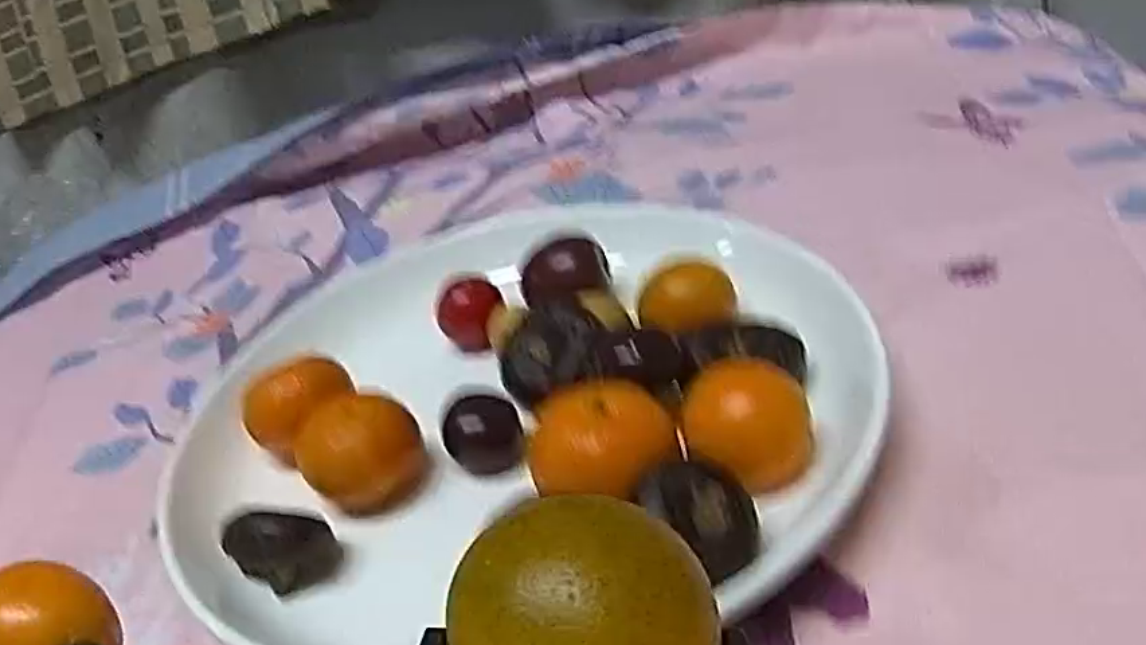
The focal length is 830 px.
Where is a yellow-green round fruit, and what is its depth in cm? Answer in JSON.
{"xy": [585, 634], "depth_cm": 9.9}
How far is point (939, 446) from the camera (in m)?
0.252
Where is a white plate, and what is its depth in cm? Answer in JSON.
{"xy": [347, 634], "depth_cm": 23.9}
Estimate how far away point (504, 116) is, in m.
0.583
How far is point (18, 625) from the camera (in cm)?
13.4
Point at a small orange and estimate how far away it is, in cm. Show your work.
Pixel: (742, 417)
Edge pixels: (690, 384), (810, 457)
Apparent size = √((810 − 690)² + (457 − 384)²) = 140 px
Real size ≈ 4.2 cm
Depth = focal length × real size / apparent size = 830 × 4.2 / 140 = 24.9 cm
